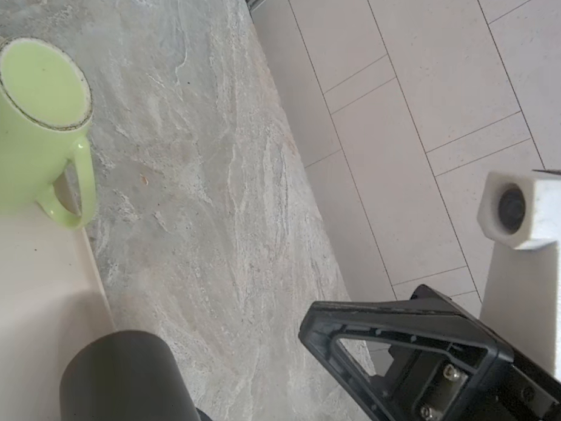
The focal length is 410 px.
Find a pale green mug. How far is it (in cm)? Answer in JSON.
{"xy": [6, 125], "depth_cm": 22.4}
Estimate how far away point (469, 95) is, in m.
0.595
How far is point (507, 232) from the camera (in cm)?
18.6
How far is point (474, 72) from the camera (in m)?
0.587
